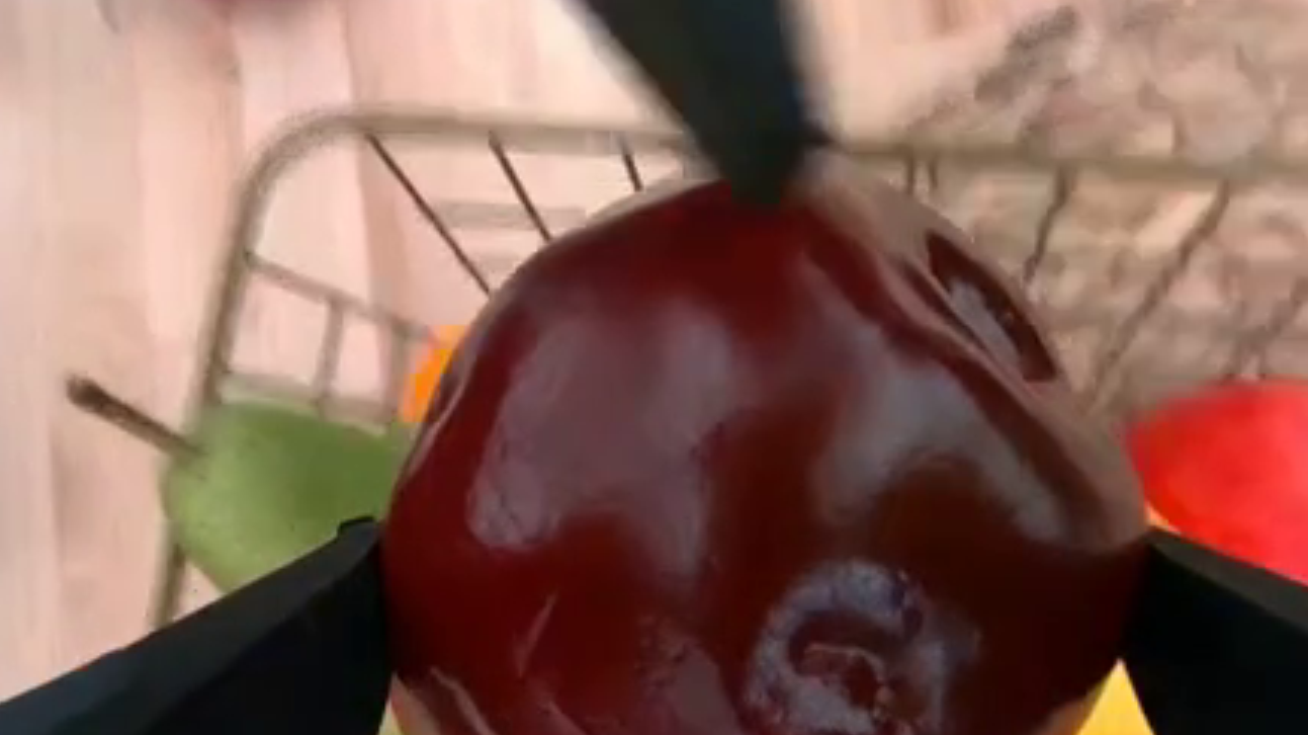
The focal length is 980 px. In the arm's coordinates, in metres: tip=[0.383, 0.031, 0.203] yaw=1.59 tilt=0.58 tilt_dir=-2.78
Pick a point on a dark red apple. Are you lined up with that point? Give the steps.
Dark red apple: pixel (757, 554)
Going straight down, the gripper lands at: (774, 555)
Gap right in the picture: about 0.002 m
Gap up in the picture: about 0.000 m
Picture right, in the arm's axes = (cos(yaw), sin(yaw)) = (cos(1.59), sin(1.59)) = (-0.019, 1.000)
Picture up, in the arm's axes = (-sin(yaw), cos(yaw)) = (-1.000, -0.019)
Move = gap right * picture right + gap up * picture up = 0.002 * (-0.019, 1.000) + 0.000 * (-1.000, -0.019) = (0.000, 0.002) m
Goal = tip + move = (0.383, 0.031) + (0.000, 0.002) = (0.383, 0.033) m
Distance to move = sqrt(0.000^2 + 0.002^2) = 0.002 m
Lined up (within 0.02 m)? 0.002 < 0.02, so yes
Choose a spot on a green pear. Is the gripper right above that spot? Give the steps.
Green pear: pixel (274, 496)
Going straight down, the gripper lands at: (774, 555)
Gap right in the picture: about -0.090 m
Gap up in the picture: about 0.011 m
Picture right, in the arm's axes = (cos(yaw), sin(yaw)) = (cos(1.59), sin(1.59)) = (-0.019, 1.000)
Picture up, in the arm's axes = (-sin(yaw), cos(yaw)) = (-1.000, -0.019)
Move = gap right * picture right + gap up * picture up = -0.090 * (-0.019, 1.000) + 0.011 * (-1.000, -0.019) = (-0.009, -0.090) m
Goal = tip + move = (0.383, 0.031) + (-0.009, -0.090) = (0.374, -0.059) m
Distance to move = sqrt((-0.009)^2 + (-0.090)^2) = 0.090 m
Lined up (within 0.02 m)? 0.090 >= 0.02, so no
